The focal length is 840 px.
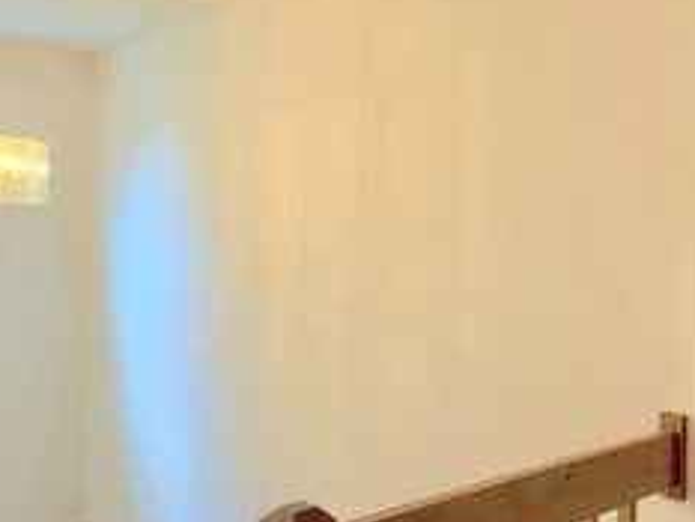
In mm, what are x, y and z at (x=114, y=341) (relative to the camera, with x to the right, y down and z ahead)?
(-1194, 424, 4930)

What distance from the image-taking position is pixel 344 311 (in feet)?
10.6

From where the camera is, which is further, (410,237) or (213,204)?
(213,204)

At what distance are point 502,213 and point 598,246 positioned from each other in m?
0.38

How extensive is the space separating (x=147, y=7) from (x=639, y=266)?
2840mm

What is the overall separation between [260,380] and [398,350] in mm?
960

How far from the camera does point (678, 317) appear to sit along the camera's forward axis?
1938mm

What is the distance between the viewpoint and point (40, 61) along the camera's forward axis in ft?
16.4

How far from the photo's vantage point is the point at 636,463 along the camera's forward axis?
5.93 ft

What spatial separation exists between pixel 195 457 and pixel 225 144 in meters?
1.47

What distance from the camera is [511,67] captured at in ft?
7.94

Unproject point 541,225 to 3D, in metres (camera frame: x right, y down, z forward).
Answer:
(0.56, -0.10, 2.33)

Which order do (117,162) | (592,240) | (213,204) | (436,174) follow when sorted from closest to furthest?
(592,240), (436,174), (213,204), (117,162)

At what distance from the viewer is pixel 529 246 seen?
7.79 ft

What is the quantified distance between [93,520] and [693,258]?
4161mm

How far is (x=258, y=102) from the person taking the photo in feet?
12.2

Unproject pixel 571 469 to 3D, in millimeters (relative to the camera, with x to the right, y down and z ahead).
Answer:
(455, 421, 1662)

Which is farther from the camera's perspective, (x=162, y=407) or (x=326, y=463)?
(x=162, y=407)

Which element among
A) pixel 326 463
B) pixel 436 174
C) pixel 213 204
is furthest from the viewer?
pixel 213 204

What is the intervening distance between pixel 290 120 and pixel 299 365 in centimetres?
98

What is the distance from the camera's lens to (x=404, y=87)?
288 cm

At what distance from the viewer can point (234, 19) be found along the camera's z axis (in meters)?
3.88

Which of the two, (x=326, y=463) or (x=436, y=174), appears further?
(x=326, y=463)
